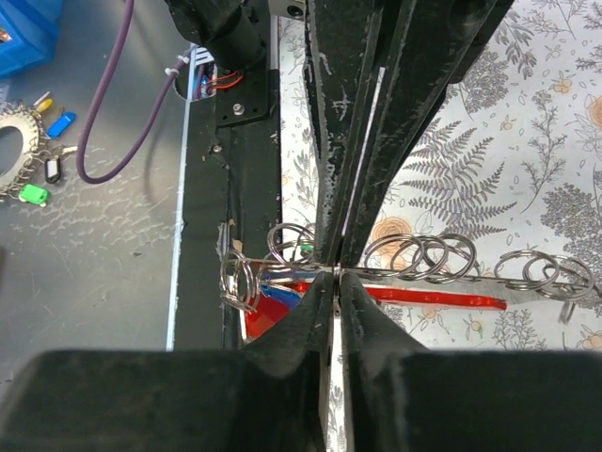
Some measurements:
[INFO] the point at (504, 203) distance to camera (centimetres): 36
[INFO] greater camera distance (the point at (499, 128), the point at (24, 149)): point at (24, 149)
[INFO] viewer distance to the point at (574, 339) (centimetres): 31
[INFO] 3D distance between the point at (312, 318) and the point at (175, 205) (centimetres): 43
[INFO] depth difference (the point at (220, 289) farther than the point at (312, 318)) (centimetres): 34
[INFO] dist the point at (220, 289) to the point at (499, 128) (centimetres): 33
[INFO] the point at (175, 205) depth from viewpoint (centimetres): 50
